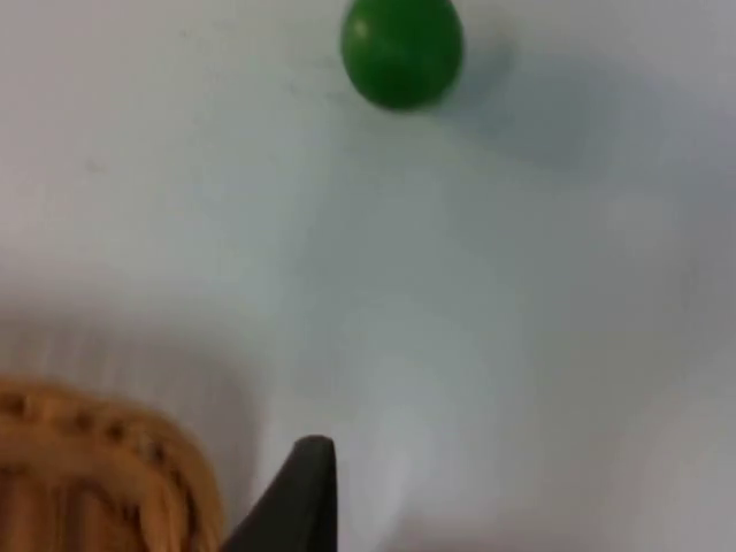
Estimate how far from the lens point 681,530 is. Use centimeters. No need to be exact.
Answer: That's 25 cm.
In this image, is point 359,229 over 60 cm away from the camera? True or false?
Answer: False.
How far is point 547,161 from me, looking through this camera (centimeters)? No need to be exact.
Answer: I'd say 27 cm.
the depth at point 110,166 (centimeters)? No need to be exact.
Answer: Point 110,166 sits about 27 cm away.
